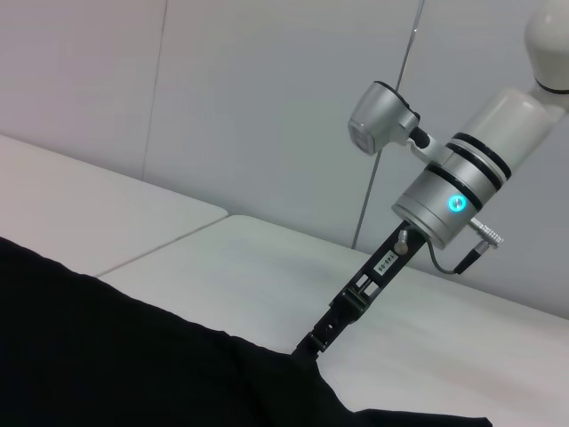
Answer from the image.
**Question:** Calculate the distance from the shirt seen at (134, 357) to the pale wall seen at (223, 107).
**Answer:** The segment joining the shirt seen at (134, 357) and the pale wall seen at (223, 107) has a length of 20.8 inches.

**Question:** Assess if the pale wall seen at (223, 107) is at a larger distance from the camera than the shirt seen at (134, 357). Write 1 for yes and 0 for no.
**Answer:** 1

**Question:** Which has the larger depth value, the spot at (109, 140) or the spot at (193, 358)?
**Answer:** Of the two, the spot at (109, 140) and the spot at (193, 358), the farther is the spot at (109, 140).

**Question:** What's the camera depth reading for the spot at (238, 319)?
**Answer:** Relative to the camera, the spot at (238, 319) sits at a depth of 21.5 inches.

